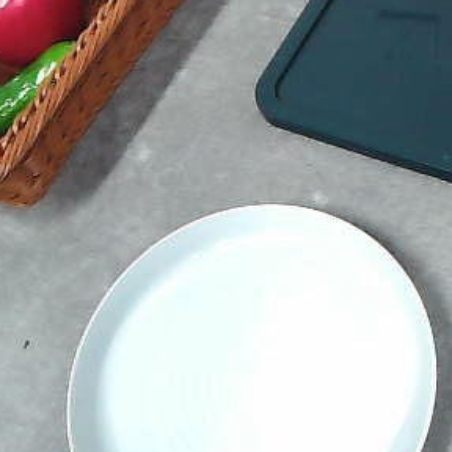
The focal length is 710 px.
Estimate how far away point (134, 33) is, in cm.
46.6
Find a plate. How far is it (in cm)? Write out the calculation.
Position in the image: (253, 374)
Edges: (69, 393), (433, 393)
Apparent size = 433 − 69 = 364 px
Physical size ≈ 18.3 cm
Depth = focal length × physical size / apparent size = 710 × 18.3 / 364 = 35.7 cm
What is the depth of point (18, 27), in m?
0.466
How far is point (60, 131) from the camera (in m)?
0.442
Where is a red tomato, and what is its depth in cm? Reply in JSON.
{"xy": [24, 7], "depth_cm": 46.1}
